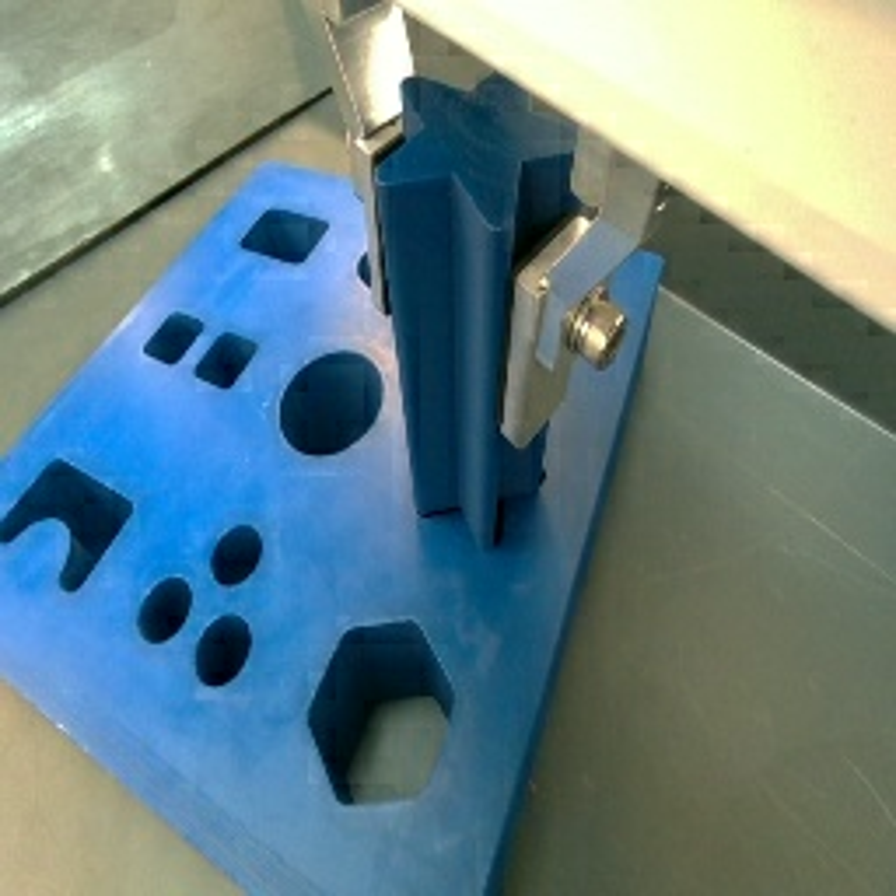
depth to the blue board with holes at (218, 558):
195 mm.
